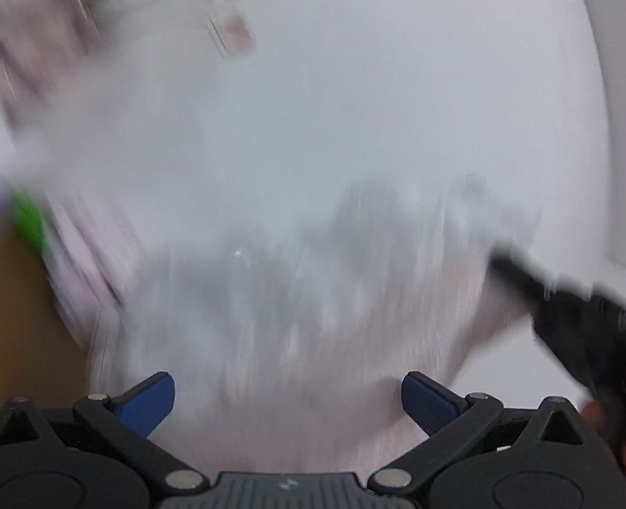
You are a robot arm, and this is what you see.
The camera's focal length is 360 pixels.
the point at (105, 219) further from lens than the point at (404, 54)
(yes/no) no
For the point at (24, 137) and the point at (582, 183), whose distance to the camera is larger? the point at (582, 183)
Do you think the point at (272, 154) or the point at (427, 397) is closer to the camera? the point at (427, 397)
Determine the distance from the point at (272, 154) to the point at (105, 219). roughly 27.9 cm
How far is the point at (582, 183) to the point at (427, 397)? roughly 134.9 cm
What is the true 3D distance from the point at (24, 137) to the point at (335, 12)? roughly 52.9 cm
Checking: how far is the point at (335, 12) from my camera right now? roughly 51.8 cm
